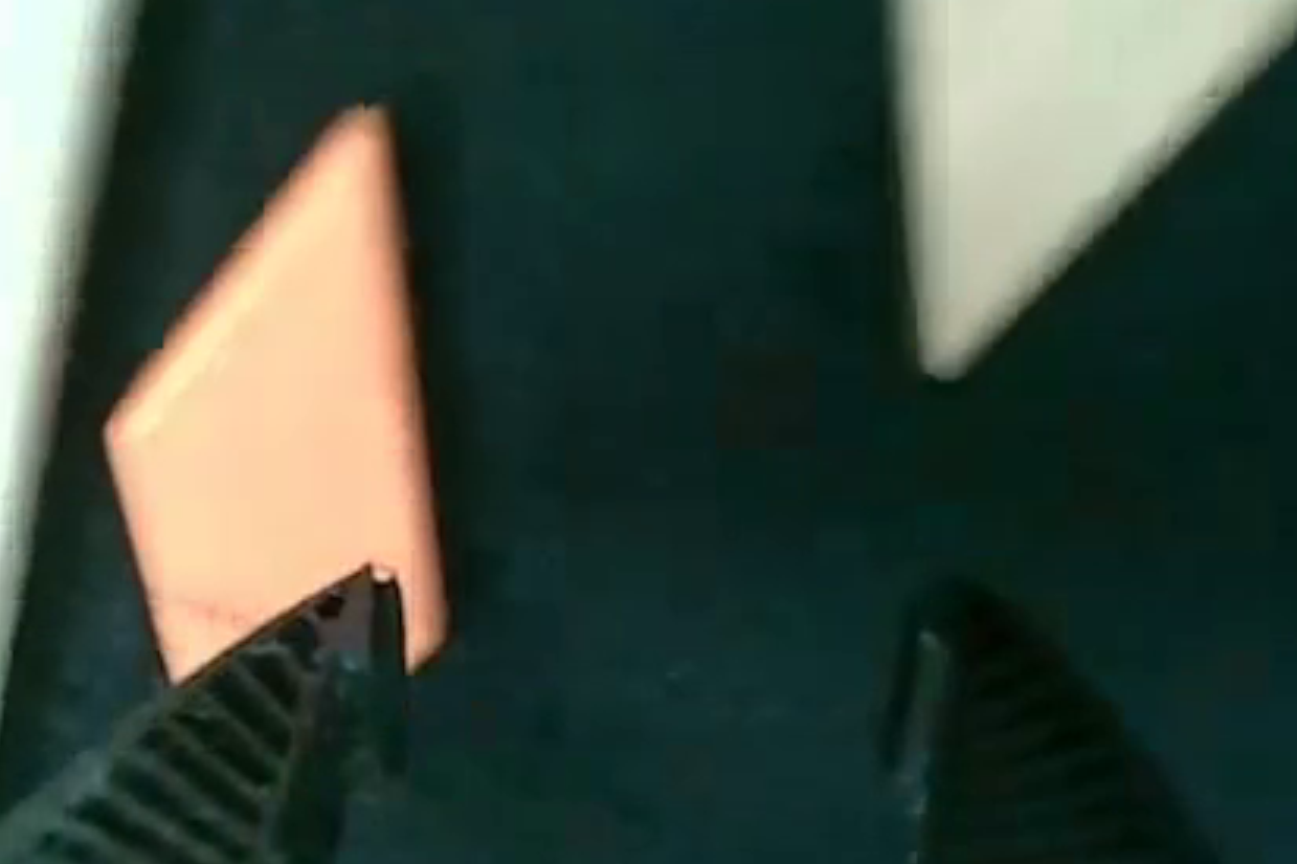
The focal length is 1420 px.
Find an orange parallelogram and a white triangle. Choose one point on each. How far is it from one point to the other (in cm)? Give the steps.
Orange parallelogram: pixel (281, 435), depth ≈ 11.8 cm
White triangle: pixel (1113, 45), depth ≈ 10.2 cm
Difference in the image plane ≈ 6.8 cm
Depth difference = 11.8 - 10.2 = 1.6 cm
Straight-line distance = sqrt(difference in the image plane^2 + depth difference^2) = sqrt(6.8^2 + 1.6^2) = 7.0 cm
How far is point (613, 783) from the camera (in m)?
0.144
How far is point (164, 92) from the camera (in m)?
0.113
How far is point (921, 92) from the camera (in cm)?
10.5
